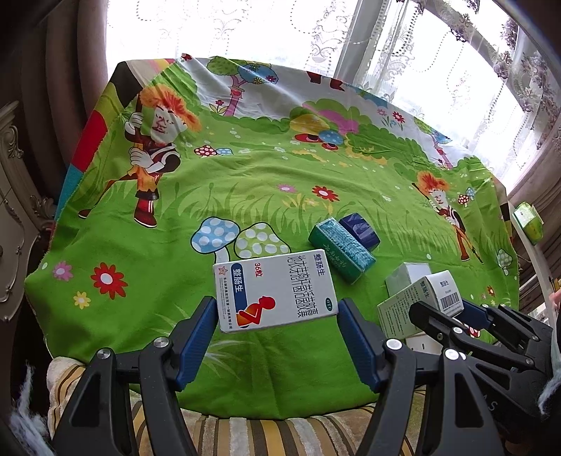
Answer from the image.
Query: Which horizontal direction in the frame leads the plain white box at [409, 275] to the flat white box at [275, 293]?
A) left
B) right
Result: A
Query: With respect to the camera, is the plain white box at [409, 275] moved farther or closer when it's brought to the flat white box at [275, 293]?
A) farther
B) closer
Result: B
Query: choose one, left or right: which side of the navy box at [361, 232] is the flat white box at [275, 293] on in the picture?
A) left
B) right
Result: A
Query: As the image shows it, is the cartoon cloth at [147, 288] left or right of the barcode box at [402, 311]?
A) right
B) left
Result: B
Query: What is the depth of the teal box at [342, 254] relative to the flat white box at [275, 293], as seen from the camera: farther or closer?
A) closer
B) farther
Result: B
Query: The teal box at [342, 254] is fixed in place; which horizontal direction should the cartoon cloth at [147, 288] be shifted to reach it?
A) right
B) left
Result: A
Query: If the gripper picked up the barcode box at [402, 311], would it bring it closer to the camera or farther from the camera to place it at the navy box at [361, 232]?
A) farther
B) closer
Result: A
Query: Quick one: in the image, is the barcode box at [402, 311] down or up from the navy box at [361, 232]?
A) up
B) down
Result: B
